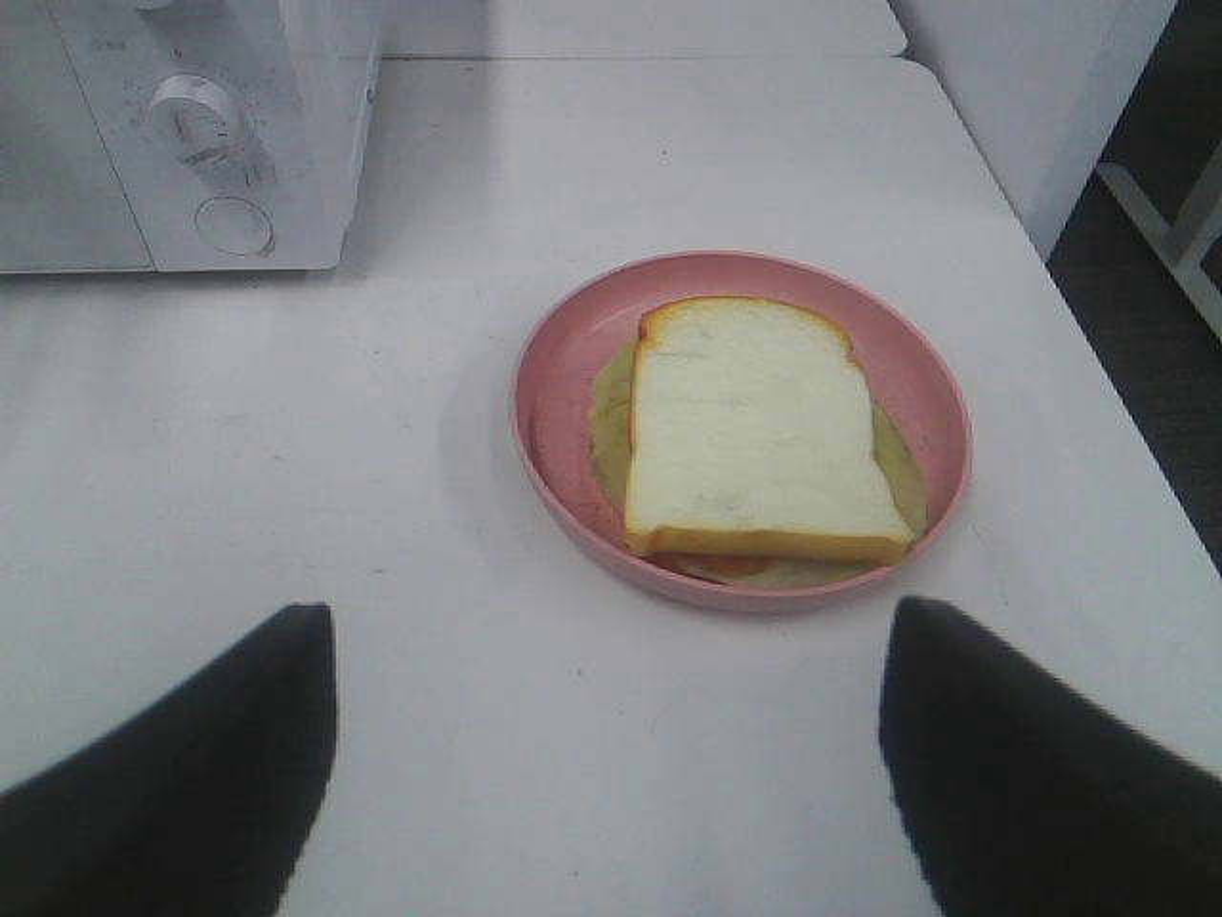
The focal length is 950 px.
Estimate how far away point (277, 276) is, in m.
0.53
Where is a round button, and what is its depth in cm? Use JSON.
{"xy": [235, 228], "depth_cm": 48.0}
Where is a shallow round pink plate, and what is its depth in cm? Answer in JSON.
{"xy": [575, 342], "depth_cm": 48.1}
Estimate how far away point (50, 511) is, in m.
0.42
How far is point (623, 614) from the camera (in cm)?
39.8
